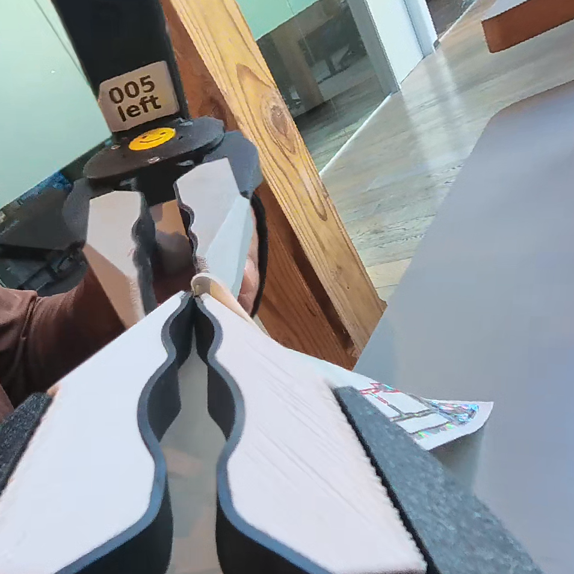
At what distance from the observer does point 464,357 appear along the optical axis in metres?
0.273

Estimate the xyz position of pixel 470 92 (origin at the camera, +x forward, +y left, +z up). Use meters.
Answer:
(3.369, -1.040, 1.123)

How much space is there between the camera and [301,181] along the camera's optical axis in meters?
0.924

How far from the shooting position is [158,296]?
0.241 m

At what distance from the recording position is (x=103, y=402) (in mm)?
86

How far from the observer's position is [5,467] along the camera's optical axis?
0.068 m

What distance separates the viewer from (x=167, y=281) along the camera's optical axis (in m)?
0.240

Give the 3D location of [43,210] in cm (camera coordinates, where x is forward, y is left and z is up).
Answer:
(220.0, 117.3, 35.8)

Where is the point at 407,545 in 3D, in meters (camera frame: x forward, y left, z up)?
(0.068, -0.016, -0.037)

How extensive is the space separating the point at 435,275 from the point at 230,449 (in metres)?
0.291

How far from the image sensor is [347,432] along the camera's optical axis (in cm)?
8.8

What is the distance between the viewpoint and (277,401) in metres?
0.093

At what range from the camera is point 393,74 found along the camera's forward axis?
14.722 ft

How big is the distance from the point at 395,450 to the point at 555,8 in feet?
1.810
